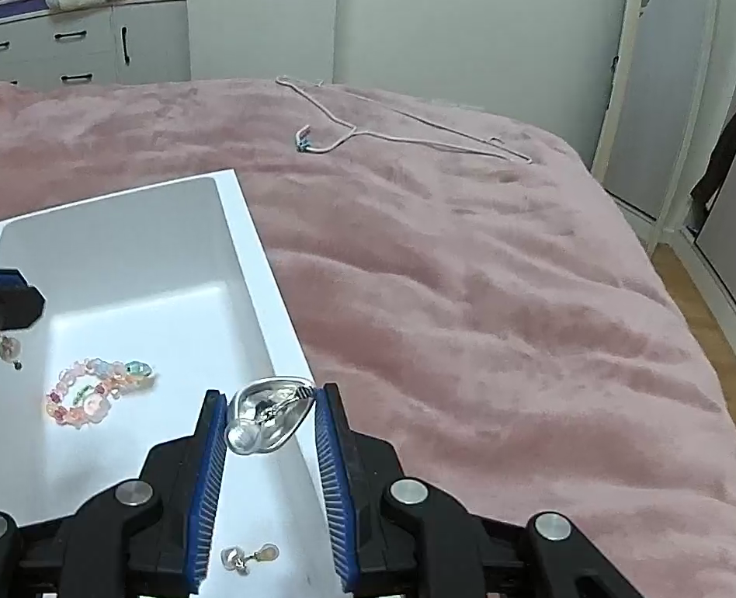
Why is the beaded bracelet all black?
It isn't black; its beads are mostly pink and peach with some pale blue and green.
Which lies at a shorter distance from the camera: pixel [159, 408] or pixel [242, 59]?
pixel [159, 408]
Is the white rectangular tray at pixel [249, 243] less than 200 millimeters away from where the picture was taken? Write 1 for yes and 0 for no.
0
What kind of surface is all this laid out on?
It is laid out on what looks like a bed covered with a soft, rumpled pink blanket.
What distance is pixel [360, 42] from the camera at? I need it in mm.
1123 millimeters
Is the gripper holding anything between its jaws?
Yes, it has a shiny, silvery, teardrop-shaped ornament between its jaws.
